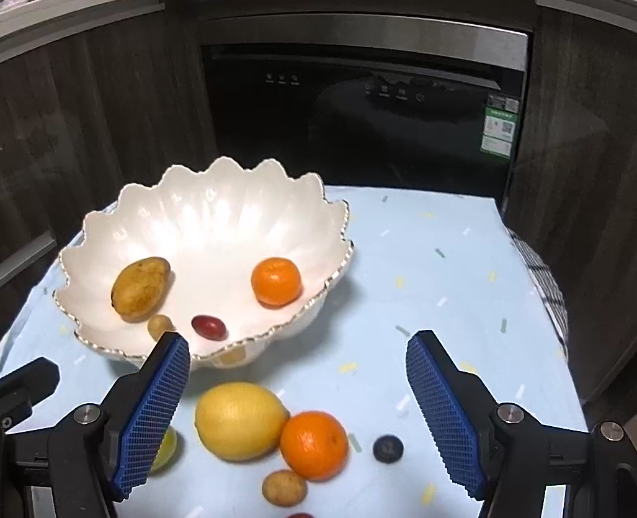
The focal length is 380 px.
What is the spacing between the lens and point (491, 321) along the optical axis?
316 millimetres

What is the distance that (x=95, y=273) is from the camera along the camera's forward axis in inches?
13.33

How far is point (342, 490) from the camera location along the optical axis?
219 millimetres

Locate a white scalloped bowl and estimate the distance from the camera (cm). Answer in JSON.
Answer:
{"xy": [224, 205], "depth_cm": 42.9}

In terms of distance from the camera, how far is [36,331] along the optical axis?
0.314m

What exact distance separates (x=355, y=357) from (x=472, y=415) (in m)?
0.238

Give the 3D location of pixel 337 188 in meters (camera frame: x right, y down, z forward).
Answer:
(0.025, -0.094, 0.504)

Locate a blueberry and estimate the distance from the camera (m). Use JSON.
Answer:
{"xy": [387, 448], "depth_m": 0.231}

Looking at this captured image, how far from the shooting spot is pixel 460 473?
0.216 feet

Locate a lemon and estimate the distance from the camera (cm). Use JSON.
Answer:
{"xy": [240, 420], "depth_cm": 21.8}

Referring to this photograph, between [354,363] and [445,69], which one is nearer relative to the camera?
[354,363]

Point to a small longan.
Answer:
[160, 325]

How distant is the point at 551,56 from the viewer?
34.8cm

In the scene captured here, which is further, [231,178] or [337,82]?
[337,82]

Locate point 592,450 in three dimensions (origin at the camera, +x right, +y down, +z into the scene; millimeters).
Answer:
(61, 43, 60)

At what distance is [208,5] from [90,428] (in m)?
0.717

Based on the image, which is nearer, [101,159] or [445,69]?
[445,69]

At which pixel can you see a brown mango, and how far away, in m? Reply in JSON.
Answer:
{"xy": [140, 280], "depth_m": 0.321}

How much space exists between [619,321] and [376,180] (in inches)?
19.19

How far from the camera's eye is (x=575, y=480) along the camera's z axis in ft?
0.179

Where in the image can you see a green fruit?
(167, 450)

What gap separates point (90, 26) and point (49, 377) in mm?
612

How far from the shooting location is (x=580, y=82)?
1.133 ft
